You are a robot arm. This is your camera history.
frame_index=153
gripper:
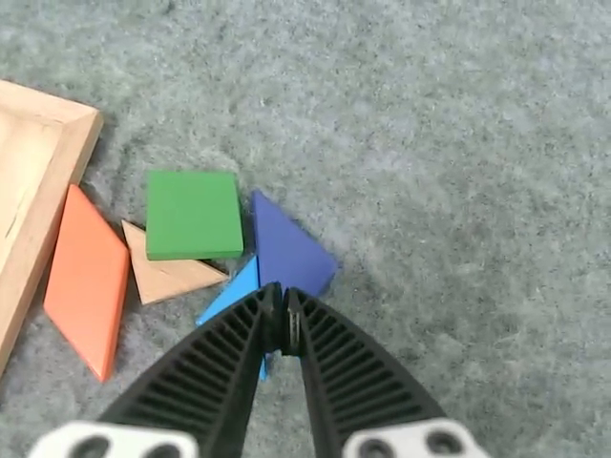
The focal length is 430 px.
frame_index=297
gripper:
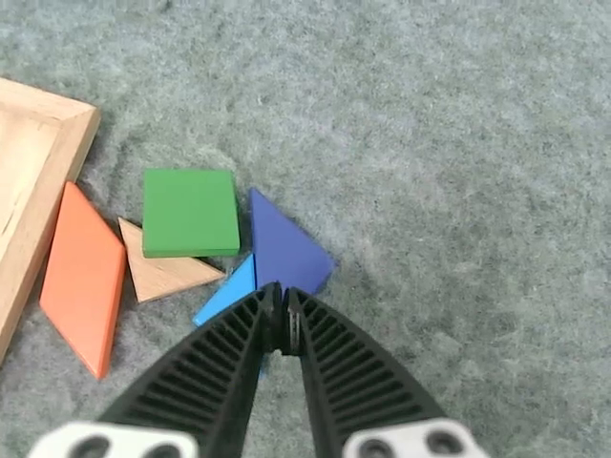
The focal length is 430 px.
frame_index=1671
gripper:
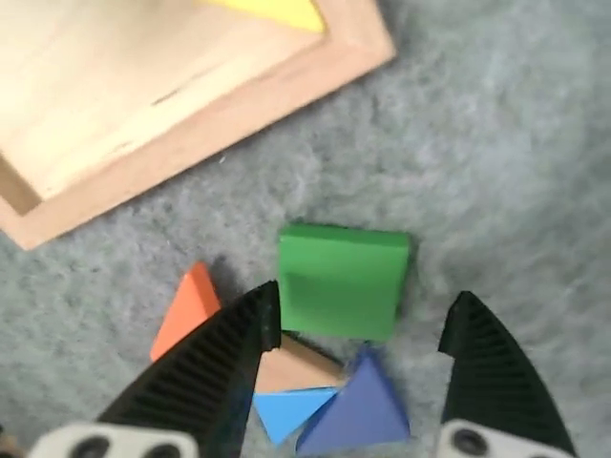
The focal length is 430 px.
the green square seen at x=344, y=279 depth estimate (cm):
12.2
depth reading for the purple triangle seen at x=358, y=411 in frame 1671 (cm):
15.2
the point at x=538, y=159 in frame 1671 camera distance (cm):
10.8
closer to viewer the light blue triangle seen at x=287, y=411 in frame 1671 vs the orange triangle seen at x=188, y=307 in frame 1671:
orange triangle
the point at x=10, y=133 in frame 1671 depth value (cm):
11.9
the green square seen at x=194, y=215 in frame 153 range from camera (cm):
16.6
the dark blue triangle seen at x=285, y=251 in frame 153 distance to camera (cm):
17.4
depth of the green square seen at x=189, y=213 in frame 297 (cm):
16.6
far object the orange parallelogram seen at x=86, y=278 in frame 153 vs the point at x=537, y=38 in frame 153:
point at x=537, y=38 in frame 153
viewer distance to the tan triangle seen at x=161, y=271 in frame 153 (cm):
16.4
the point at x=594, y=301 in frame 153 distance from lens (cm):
20.2
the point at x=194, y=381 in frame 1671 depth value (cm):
8.8
